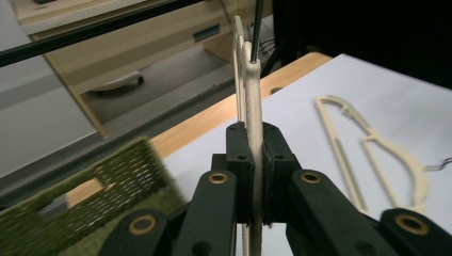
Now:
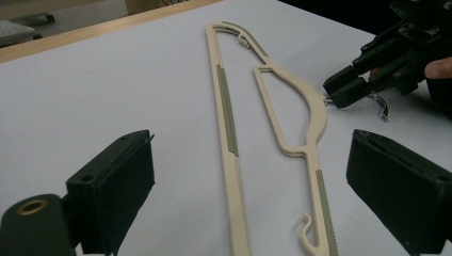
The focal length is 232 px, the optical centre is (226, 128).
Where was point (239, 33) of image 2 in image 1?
[343, 106]
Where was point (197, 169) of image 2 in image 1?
hidden
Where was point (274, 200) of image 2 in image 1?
hidden
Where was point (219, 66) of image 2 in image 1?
[336, 139]
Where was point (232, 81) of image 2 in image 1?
[348, 150]
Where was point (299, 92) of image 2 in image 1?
[401, 160]
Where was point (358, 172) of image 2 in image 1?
on the gripper
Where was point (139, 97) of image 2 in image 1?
hidden
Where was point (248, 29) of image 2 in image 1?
[347, 98]
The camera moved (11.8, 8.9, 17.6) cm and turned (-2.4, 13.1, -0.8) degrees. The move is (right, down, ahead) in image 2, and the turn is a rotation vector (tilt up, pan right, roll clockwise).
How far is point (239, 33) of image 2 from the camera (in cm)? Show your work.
Same point in image 1: (343, 106)
Lens distortion: small
Without the rotation = (343, 106) rotated by (2.4, -13.1, 0.8) degrees = (283, 99)
Shift in y = 99 - 33 = 66 px
Pixels from centre = 99 - 128 = -29 px
Depth = (focal length · move down - pixels from centre · move ahead) / shift = (232 · 8.9 - (-29) · 17.6) / 66 = (2064.8 - (-510.4)) / 66 = 2575.2 / 66 = 39.0 cm
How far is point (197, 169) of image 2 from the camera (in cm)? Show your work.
Same point in image 1: hidden, so can't triangulate
Depth by eye ≈ 20.9 cm
